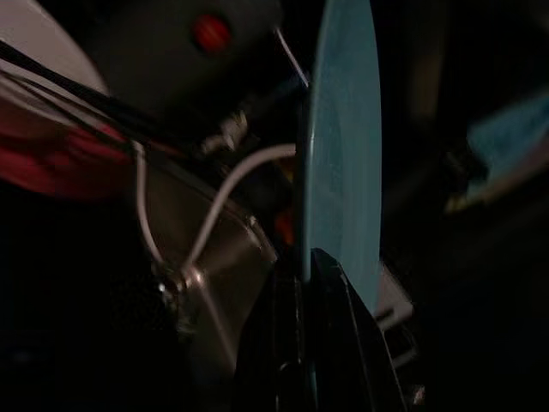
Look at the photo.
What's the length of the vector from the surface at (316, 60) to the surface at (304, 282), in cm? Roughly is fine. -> 6 cm
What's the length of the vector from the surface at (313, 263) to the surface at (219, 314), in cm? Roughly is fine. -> 65 cm
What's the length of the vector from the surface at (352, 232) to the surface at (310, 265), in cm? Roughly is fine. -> 13 cm
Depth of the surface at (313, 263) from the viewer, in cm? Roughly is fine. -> 9 cm
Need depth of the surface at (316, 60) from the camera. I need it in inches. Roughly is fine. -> 4 in
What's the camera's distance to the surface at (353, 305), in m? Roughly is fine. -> 0.08 m
